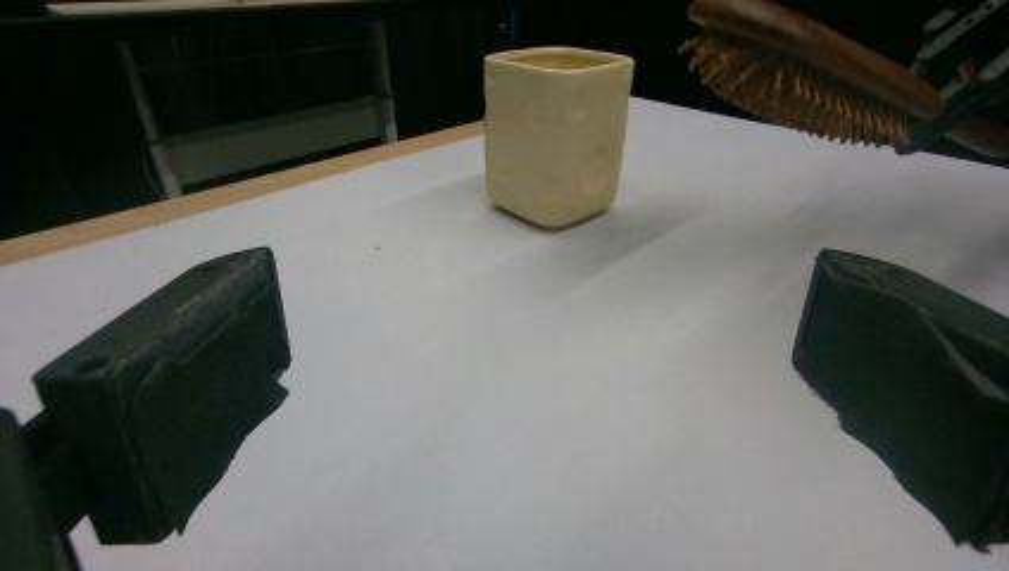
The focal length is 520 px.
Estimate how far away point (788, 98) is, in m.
0.246
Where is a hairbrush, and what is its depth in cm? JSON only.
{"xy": [807, 82], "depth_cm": 23.7}
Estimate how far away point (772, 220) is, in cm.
39.5
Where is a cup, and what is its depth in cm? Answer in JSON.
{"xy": [555, 134], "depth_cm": 33.1}
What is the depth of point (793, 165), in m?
0.499
